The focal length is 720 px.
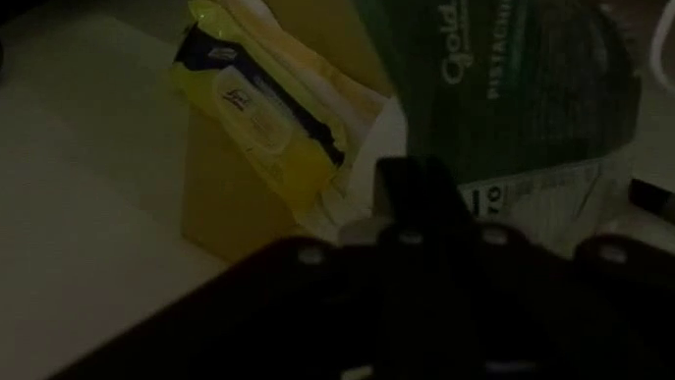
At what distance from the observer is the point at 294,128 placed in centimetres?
72.2

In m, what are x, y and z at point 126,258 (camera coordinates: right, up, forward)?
(-0.267, -0.086, 0.899)

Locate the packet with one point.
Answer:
[488,51]

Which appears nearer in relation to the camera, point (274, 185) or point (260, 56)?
point (260, 56)

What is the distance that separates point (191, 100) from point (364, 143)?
0.711ft

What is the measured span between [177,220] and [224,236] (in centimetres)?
9.8

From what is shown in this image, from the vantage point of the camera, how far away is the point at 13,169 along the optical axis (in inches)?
38.90

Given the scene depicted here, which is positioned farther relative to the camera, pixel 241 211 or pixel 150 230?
pixel 150 230

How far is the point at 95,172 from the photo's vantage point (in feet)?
3.329

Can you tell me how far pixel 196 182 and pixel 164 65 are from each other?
0.461 metres

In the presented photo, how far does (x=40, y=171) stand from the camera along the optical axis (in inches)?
39.15

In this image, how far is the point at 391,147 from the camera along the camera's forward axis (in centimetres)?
64.1

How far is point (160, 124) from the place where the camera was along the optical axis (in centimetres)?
112.7

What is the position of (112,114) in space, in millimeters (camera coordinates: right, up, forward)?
(-362, 122, 1129)

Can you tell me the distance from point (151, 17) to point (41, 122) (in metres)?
0.412

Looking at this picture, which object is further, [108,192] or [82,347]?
[108,192]

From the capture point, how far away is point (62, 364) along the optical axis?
0.769m

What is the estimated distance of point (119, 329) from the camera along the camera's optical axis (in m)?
0.818
